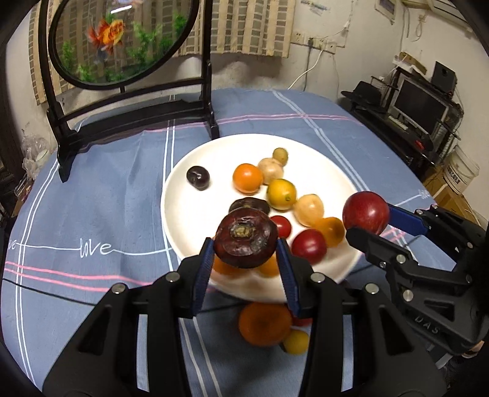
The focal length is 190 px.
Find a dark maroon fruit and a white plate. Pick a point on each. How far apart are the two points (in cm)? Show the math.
Dark maroon fruit: at (245, 241), depth ≈ 11.0 cm
White plate: at (320, 159), depth ≈ 27.9 cm
Gap in the image plane ≈ 14.7 cm
Depth gap = 27.9 - 11.0 = 16.9 cm
Distance = √(gap in the image plane² + depth gap²) = √(14.7² + 16.9²) = 22.4 cm
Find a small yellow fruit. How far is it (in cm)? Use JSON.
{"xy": [295, 341], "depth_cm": 12.2}
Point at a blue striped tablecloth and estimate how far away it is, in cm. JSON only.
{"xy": [106, 213], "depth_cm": 20.8}
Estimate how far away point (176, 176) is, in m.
0.226
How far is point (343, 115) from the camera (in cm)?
45.2
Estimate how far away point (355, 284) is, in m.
0.171
